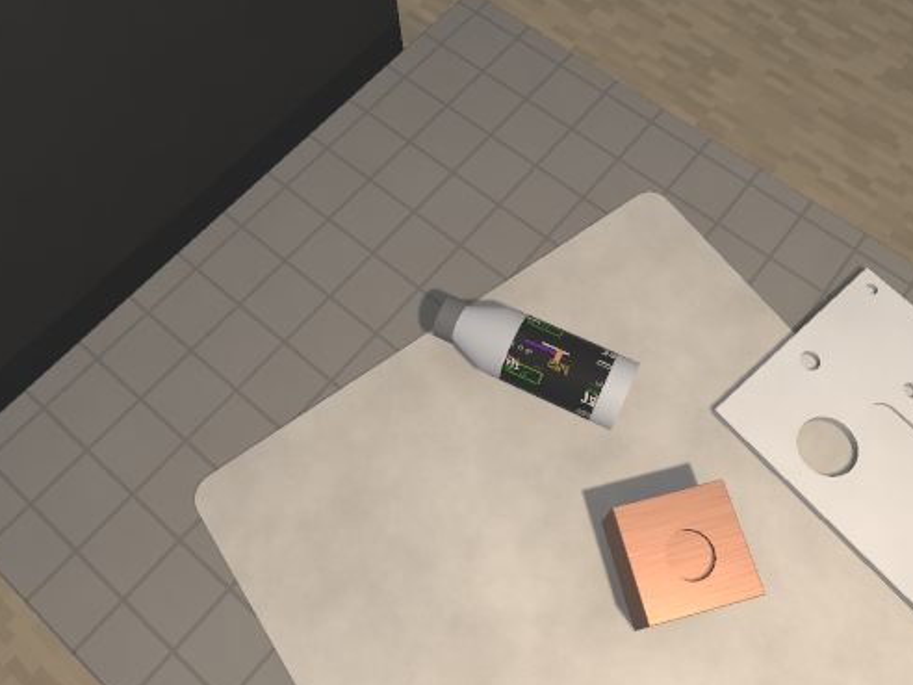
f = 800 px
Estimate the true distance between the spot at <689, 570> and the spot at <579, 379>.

5.0 inches

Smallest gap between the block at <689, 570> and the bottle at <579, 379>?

2.0 inches

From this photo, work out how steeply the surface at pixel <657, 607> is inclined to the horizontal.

0 degrees

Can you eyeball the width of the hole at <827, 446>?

1.6 inches

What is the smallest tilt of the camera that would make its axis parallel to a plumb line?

22 degrees

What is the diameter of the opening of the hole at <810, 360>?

0.5 inches

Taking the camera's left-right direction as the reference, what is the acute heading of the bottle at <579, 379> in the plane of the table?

27 degrees

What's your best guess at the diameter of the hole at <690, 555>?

1.1 inches

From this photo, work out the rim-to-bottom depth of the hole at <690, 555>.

0.2 inches

